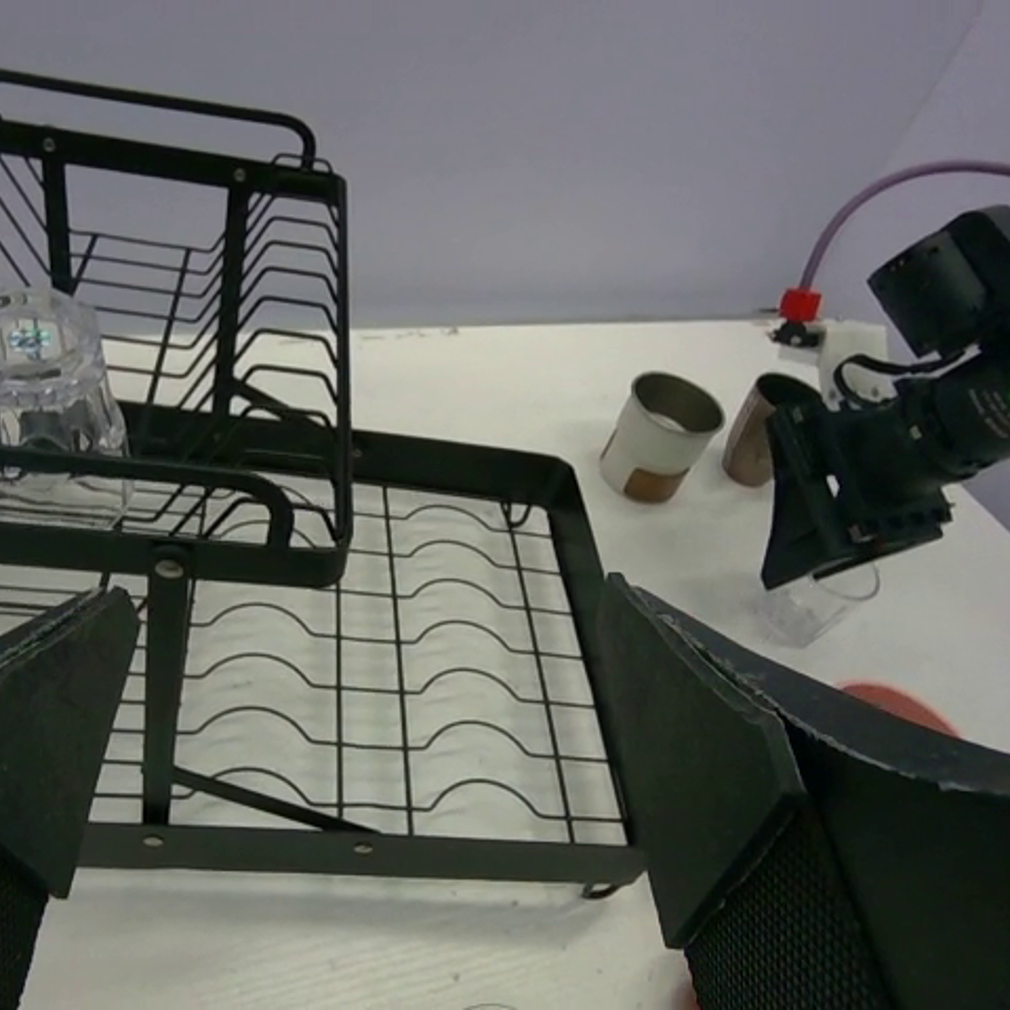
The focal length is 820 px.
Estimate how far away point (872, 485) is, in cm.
48.2
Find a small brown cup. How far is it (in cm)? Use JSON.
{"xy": [748, 461], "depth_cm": 70.6}
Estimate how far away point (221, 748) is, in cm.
43.3
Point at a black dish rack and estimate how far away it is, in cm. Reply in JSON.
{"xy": [373, 703], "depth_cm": 47.0}
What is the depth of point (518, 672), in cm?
50.8
